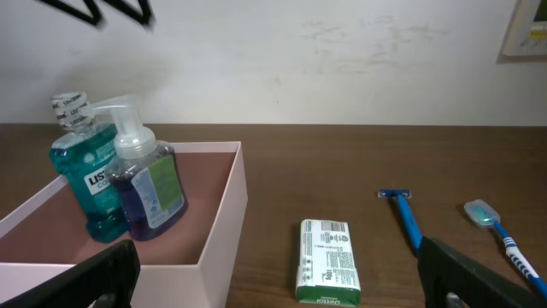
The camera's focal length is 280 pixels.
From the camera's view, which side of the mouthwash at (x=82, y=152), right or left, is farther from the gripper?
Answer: left
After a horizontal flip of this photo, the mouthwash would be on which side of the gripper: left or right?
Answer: right
